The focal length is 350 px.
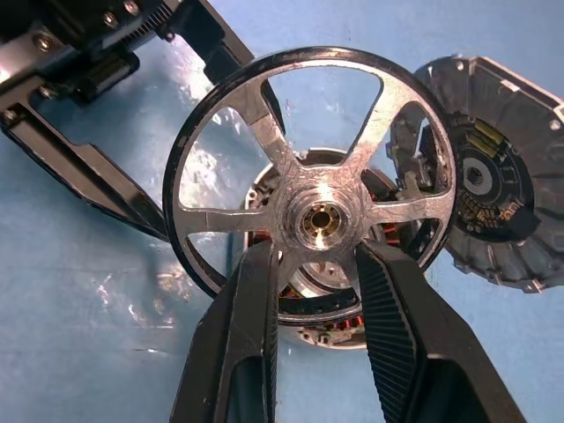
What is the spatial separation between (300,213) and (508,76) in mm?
75

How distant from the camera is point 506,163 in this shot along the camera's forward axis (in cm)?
11.4

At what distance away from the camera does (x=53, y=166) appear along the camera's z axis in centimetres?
12.2

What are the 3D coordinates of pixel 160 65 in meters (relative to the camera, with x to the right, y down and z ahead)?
(-0.065, -0.083, 0.192)

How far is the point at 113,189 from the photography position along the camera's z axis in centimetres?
13.0

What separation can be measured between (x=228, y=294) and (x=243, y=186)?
4.70 inches

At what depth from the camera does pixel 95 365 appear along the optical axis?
14.7 cm

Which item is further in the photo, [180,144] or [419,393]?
[180,144]

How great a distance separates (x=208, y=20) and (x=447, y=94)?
101 mm

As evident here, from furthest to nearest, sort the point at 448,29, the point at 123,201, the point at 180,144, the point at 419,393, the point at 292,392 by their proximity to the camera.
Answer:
the point at 448,29 → the point at 292,392 → the point at 123,201 → the point at 180,144 → the point at 419,393

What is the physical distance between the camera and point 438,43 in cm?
28.3

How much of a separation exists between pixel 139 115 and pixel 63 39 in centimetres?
6.8

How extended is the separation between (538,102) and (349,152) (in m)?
0.057

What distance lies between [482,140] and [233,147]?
121 mm

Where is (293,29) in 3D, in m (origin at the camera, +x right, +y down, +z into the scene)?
(0.010, -0.121, 0.227)

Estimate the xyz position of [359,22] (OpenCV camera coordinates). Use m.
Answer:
(0.059, -0.140, 0.251)

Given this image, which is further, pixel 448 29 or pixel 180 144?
pixel 448 29

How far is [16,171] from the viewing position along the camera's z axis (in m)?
0.160

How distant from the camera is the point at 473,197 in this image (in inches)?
5.20

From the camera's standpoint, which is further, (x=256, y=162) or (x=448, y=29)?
(x=448, y=29)

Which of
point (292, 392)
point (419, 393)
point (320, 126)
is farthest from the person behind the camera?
point (320, 126)

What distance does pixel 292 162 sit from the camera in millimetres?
93

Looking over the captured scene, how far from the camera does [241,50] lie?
0.157 metres
